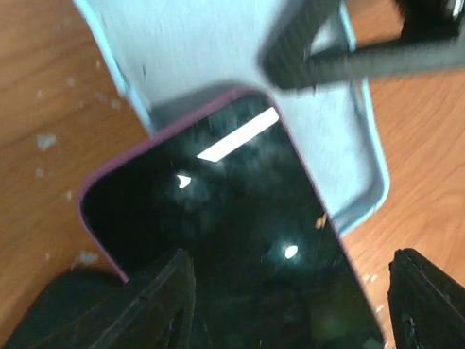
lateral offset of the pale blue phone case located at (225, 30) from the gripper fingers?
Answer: 2.2 cm to the left
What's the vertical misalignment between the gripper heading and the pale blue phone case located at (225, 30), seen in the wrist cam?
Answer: 5.2 cm up
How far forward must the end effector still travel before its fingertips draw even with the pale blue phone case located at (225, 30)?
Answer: 5.4 cm
